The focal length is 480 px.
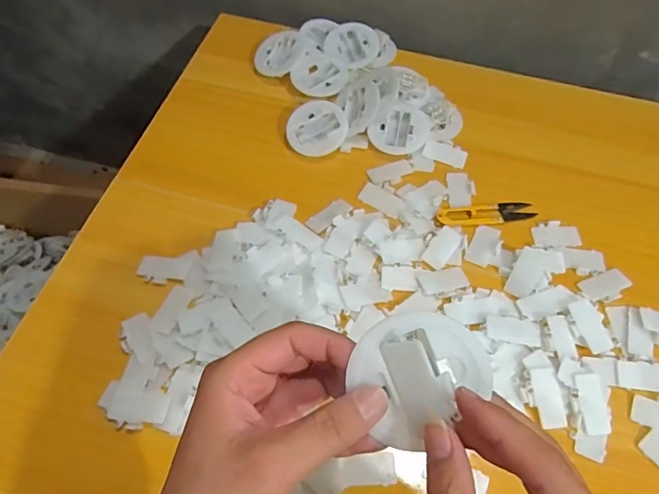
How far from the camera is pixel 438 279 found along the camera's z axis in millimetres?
451

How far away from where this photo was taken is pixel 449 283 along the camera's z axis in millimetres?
450

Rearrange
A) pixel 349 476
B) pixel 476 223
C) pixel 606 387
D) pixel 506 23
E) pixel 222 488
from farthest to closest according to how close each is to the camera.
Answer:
pixel 506 23
pixel 476 223
pixel 606 387
pixel 349 476
pixel 222 488

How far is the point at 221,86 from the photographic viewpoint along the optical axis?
0.57 metres

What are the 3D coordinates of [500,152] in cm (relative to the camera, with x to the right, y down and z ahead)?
(22.8, -12.6, 63.5)

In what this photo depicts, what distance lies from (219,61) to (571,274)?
0.47 metres

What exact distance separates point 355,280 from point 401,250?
57mm

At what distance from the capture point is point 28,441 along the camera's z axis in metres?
0.38

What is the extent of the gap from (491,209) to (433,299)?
0.12 meters

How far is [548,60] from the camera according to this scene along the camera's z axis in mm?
627

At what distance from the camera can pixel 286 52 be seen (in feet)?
1.91

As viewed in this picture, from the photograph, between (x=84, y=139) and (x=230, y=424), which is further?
(x=84, y=139)

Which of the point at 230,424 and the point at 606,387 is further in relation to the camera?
the point at 606,387

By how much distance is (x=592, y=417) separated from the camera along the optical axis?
1.278 ft

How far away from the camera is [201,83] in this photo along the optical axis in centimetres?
57.3

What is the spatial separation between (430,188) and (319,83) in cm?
18.7

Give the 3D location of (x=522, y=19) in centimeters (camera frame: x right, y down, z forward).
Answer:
(24.4, -28.8, 60.1)

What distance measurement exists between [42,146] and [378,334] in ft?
3.86

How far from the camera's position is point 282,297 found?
42.6 cm

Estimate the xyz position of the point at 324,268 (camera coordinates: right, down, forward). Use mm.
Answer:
(-5, 21, 449)

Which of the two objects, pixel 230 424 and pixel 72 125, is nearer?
pixel 230 424

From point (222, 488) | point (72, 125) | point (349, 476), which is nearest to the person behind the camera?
point (222, 488)

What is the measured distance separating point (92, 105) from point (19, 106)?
224 mm
